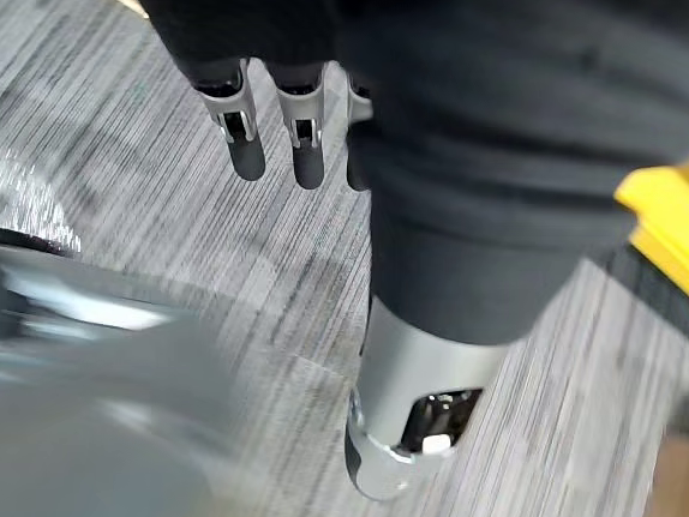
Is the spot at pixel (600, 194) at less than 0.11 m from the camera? Yes.
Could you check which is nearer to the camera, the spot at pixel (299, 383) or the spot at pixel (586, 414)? spot at pixel (299, 383)
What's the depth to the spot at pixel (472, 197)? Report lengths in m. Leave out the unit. 0.060
